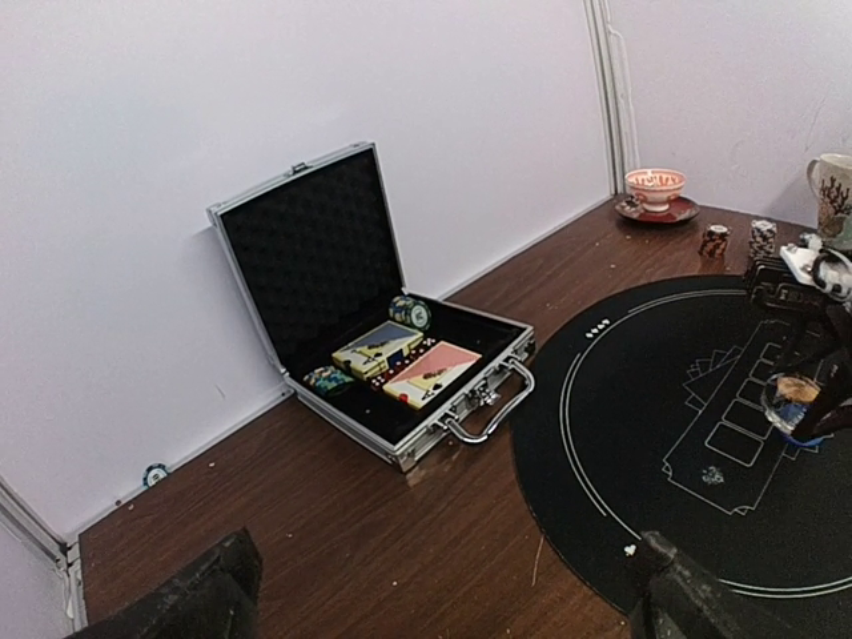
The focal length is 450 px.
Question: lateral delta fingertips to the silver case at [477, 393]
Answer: 3.3 cm to the right to line up with the silver case.

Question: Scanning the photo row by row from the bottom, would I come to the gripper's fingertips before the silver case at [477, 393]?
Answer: Yes.

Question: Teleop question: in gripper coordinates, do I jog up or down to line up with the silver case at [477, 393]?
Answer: In the gripper frame, pointing straight at the silver case at [477, 393] requires the gripper to move down.

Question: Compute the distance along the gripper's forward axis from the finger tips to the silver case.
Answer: Around 29.3 cm to go.

